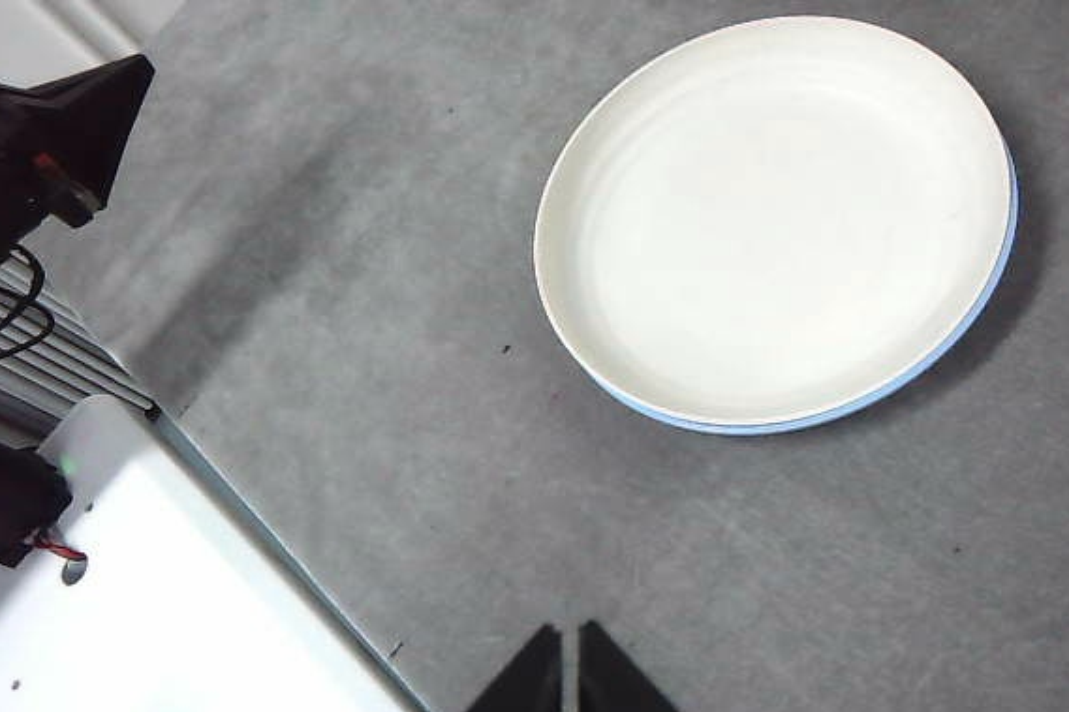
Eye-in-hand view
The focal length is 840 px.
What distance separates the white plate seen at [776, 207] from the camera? about 15.5in
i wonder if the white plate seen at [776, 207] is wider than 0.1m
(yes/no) yes
